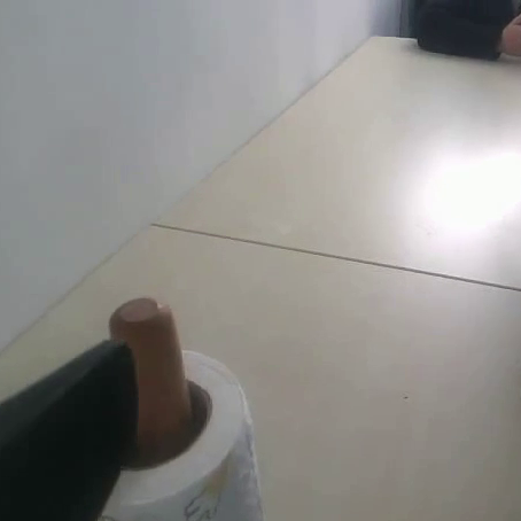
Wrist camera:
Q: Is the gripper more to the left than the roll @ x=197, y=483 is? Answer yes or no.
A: No
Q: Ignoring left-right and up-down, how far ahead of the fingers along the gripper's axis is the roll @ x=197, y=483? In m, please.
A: 0.071
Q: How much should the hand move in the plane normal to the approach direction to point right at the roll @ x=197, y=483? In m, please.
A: left 0.055; down 0.088
